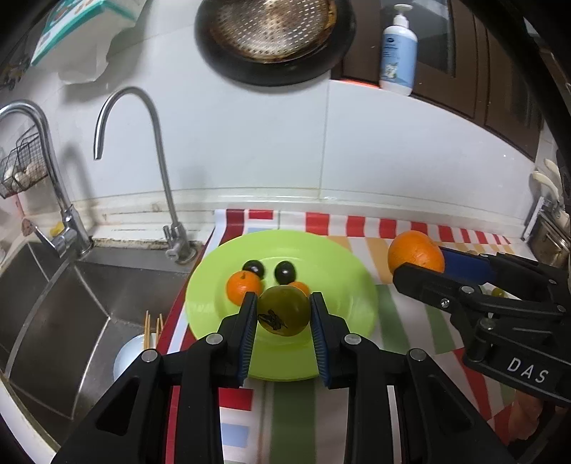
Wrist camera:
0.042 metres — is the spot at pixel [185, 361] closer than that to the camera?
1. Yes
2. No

2.

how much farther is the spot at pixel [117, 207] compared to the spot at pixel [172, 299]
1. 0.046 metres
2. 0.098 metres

2.

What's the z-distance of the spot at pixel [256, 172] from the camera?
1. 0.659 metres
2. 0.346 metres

2.

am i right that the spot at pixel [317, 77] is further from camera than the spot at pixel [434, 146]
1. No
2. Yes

1.

